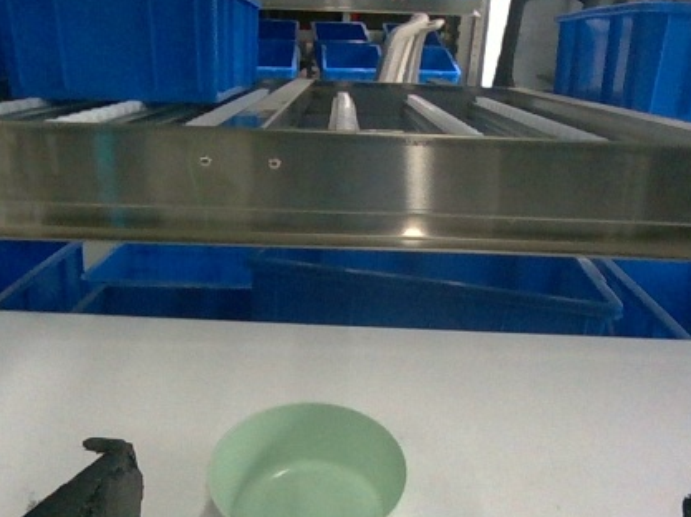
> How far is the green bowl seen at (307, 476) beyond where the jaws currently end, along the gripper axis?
0.257m
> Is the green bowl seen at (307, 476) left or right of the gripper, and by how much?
0.046m left
